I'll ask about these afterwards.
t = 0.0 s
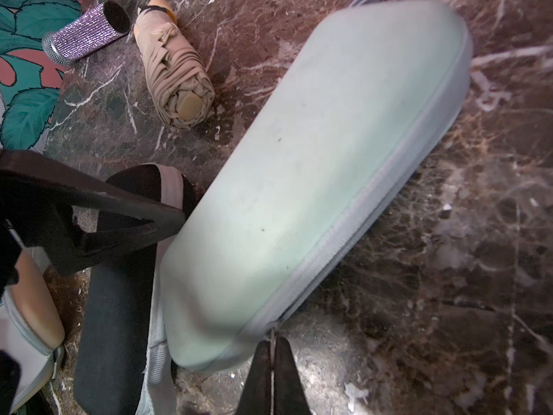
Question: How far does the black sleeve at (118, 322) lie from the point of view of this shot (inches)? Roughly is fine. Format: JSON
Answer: {"answer_in": 6}

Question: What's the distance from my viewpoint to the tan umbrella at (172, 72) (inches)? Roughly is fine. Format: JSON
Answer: {"answer_in": 7}

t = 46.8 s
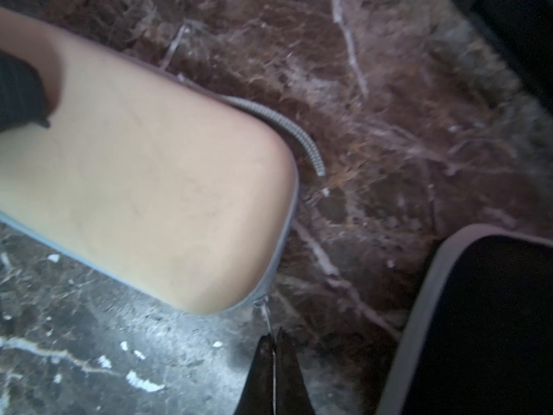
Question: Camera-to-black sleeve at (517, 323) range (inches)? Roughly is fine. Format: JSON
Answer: {"answer_in": 3}

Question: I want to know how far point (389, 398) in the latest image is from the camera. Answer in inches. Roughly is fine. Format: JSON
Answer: {"answer_in": 4}

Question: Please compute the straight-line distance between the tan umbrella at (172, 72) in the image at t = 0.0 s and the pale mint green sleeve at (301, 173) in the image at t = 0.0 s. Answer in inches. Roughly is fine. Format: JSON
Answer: {"answer_in": 6}

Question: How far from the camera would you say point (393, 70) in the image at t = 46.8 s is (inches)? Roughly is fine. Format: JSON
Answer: {"answer_in": 5}

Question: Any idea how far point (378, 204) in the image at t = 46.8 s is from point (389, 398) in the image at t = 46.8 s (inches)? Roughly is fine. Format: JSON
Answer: {"answer_in": 3}

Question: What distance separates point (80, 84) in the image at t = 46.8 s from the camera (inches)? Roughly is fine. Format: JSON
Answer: {"answer_in": 4}

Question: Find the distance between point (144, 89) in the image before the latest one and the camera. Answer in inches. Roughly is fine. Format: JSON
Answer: {"answer_in": 11}

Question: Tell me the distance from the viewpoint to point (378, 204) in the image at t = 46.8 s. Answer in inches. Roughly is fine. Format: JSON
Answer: {"answer_in": 5}

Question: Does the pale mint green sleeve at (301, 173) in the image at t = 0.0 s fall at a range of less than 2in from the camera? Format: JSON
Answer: {"answer": false}

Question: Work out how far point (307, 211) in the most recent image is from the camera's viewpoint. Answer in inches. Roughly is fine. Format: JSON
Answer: {"answer_in": 5}

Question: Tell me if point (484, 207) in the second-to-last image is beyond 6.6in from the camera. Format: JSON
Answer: {"answer": false}

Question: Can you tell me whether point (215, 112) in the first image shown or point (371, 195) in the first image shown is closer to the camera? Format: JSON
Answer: {"answer": "point (371, 195) in the first image shown"}

